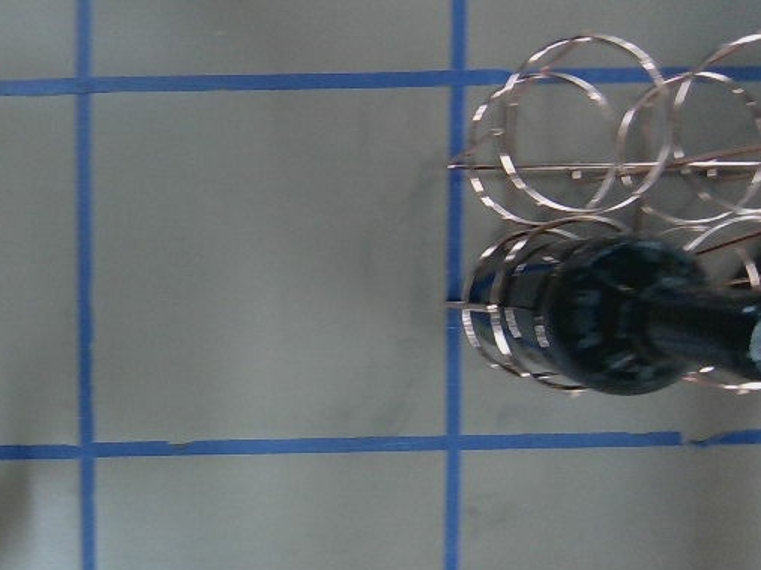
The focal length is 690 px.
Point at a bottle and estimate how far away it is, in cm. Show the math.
Position in the image: (622, 314)
Endpoints: (616, 393), (624, 236)
Span in the image = sqrt((624 - 616)^2 + (393 - 236)^2) = 157 px
True span: about 6.8 cm
Distance = focal length * true span / span in the image = 690 * 6.8 / 157 = 29.9 cm
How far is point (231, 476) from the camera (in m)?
0.465
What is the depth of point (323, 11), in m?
0.446
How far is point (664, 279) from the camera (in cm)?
27.5
